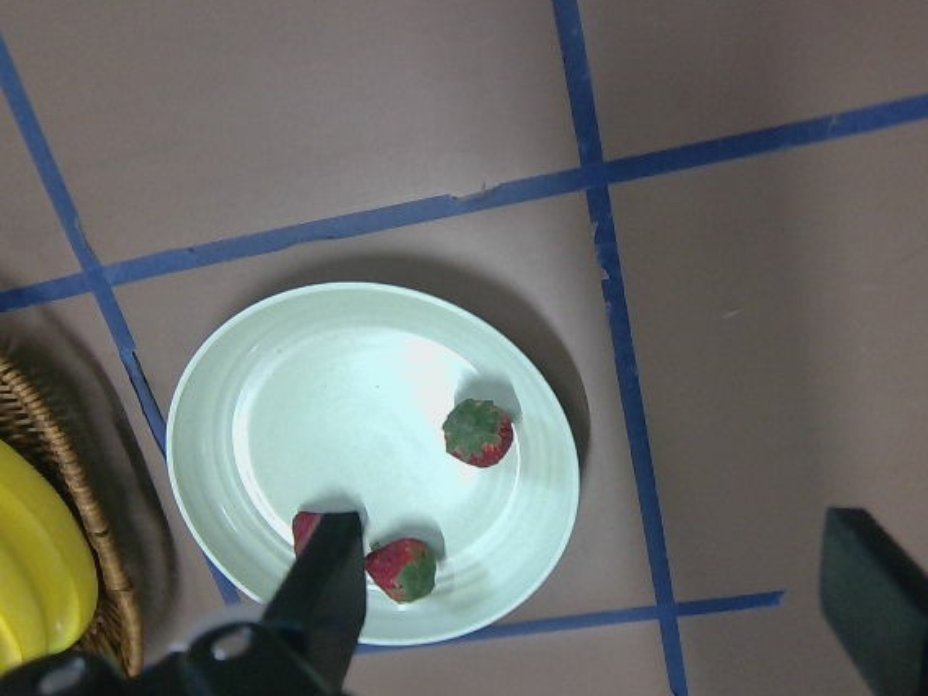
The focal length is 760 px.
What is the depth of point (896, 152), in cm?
31.5
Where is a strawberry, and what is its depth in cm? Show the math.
Pixel: (477, 428)
Opposite edges: (449, 413), (505, 450)
Size in pixels = sqrt((505 - 449)^2 + (450 - 413)^2) = 67 px
Real size ≈ 3.0 cm
Depth = focal length * real size / size in pixels = 760 * 3.0 / 67 = 34.0 cm
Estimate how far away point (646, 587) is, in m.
0.406
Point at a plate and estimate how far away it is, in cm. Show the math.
Pixel: (314, 402)
Opposite edges: (178, 384), (568, 534)
Size in pixels = sqrt((568 - 178)^2 + (534 - 384)^2) = 418 px
Real size ≈ 19.4 cm
Depth = focal length * real size / size in pixels = 760 * 19.4 / 418 = 35.3 cm
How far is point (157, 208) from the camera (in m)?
0.342
